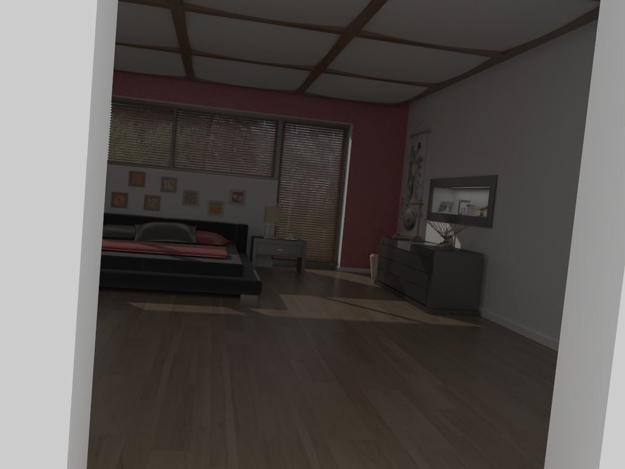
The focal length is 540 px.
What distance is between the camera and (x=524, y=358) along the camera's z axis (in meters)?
3.80

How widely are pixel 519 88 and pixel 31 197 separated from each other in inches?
187

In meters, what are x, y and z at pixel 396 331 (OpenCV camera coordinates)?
(0.66, 0.77, 4.26)

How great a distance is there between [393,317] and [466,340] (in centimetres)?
79

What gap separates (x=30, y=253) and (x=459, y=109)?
5.74m

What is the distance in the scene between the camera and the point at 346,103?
24.9 feet

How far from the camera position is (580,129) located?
4058mm

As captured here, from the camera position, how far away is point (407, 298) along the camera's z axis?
5668mm

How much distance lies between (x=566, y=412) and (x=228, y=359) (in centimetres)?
209

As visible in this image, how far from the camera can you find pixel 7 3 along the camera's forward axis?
0.99 m

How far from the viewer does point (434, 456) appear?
215 cm

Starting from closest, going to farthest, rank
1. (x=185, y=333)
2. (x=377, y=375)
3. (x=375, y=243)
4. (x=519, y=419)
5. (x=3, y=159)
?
(x=3, y=159) < (x=519, y=419) < (x=377, y=375) < (x=185, y=333) < (x=375, y=243)

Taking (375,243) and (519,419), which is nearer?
(519,419)

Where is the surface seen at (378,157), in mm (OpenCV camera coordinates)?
(938, -1096, 7742)

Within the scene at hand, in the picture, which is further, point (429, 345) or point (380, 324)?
point (380, 324)

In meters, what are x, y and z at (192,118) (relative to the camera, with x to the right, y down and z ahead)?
(-1.64, -1.59, 7.42)

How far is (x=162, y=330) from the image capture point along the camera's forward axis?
3.68 m

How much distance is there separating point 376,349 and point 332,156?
4.59 m

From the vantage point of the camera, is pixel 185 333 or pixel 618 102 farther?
pixel 185 333

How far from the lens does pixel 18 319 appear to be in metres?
1.04

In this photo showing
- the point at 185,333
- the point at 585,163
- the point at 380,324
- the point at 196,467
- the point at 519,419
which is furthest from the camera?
the point at 380,324

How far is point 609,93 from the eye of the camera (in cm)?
136

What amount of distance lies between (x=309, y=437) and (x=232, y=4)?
3133mm
